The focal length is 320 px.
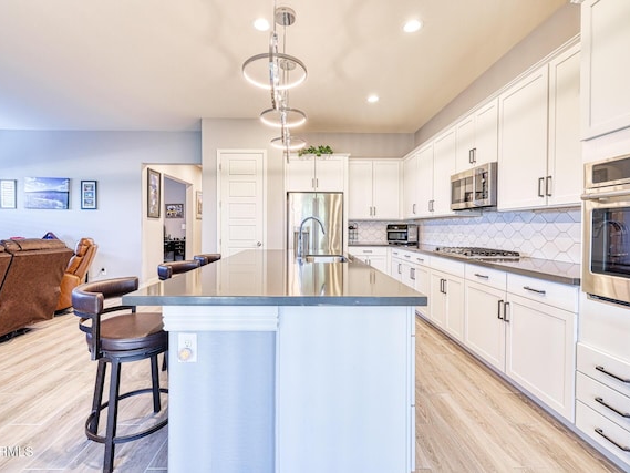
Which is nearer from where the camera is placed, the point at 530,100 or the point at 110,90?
the point at 530,100

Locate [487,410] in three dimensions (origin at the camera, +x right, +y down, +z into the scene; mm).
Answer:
(1093, 1102, 2053)

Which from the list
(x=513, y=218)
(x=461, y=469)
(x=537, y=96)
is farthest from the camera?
(x=513, y=218)

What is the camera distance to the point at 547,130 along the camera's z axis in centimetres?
224

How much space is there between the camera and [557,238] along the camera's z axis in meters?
2.51

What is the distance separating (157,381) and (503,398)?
225 cm

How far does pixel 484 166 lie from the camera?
2891mm

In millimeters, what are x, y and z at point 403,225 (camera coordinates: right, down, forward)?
(1451, -182, 5291)

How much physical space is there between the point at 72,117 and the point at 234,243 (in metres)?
3.20

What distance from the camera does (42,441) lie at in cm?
171

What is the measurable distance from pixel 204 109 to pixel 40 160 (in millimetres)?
3457

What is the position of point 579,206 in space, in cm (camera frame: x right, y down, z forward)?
(178, -20, 219)

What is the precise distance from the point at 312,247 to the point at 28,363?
11.2 ft

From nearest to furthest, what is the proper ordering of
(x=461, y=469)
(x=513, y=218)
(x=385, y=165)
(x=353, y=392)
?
1. (x=353, y=392)
2. (x=461, y=469)
3. (x=513, y=218)
4. (x=385, y=165)

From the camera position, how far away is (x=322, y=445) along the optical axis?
1186mm

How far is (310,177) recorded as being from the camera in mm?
4921

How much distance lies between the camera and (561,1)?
2399 millimetres

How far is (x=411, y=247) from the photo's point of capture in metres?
4.66

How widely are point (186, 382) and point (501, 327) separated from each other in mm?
2162

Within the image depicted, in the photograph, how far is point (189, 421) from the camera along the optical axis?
1.22 m

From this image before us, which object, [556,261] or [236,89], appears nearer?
[556,261]

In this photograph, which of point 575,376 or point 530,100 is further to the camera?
point 530,100

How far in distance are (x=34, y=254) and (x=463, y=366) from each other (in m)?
4.09
